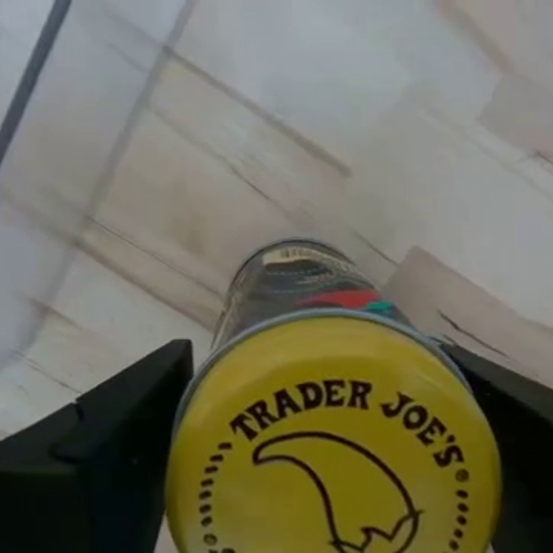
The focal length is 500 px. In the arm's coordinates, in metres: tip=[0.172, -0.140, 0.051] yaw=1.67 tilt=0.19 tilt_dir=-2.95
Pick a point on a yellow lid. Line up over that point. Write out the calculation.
Yellow lid: at (334, 446)
Where the gripper would land: (317, 363)
Offset right in the picture: about -0.001 m
Offset up in the picture: about 0.003 m
Picture right, in the arm's axes = (cos(yaw), sin(yaw)) = (cos(1.67), sin(1.67)) = (-0.099, 0.995)
Picture up, in the arm's axes = (-sin(yaw), cos(yaw)) = (-0.995, -0.099)
Move = offset right * picture right + offset up * picture up = -0.001 * (-0.099, 0.995) + 0.003 * (-0.995, -0.099) = (-0.003, -0.001) m
New position = tip + move = (0.172, -0.140) + (-0.003, -0.001) = (0.169, -0.141) m
Length of the move = sqrt((-0.003)^2 + (-0.001)^2) = 0.003 m
Lined up to begin with (within 0.02 m)? 0.003 < 0.02, so yes
